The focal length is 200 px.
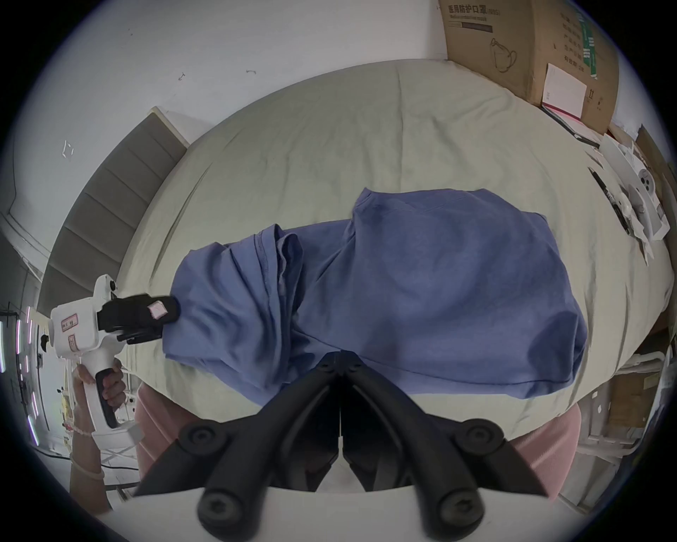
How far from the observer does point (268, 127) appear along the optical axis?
41.6cm

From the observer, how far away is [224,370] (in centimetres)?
16.3

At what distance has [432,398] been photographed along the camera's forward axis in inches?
4.76

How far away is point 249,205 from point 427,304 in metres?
0.275

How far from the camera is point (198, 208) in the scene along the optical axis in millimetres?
342

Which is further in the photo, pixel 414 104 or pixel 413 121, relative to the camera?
pixel 414 104

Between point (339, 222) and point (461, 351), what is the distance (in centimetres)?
15.7

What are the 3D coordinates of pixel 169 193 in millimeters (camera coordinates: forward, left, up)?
(502, 592, 273)

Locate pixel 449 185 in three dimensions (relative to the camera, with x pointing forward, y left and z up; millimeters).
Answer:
(189, -124, 96)

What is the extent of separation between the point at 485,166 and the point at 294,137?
1.100 ft

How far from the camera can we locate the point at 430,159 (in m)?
0.212

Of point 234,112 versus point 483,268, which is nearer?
point 483,268

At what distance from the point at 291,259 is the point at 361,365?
117 millimetres

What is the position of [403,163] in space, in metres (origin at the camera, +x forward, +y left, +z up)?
(0.219, -0.081, 0.134)

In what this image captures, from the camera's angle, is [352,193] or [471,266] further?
[352,193]

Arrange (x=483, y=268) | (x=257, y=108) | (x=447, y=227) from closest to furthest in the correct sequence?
(x=483, y=268)
(x=447, y=227)
(x=257, y=108)

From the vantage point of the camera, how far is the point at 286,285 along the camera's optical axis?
0.173m

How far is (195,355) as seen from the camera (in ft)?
0.574

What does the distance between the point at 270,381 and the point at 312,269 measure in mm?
104

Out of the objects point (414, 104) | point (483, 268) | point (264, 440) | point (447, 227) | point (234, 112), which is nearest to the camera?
point (264, 440)

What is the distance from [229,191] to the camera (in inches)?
12.56

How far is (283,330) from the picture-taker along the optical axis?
0.524ft

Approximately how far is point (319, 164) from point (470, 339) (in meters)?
0.278
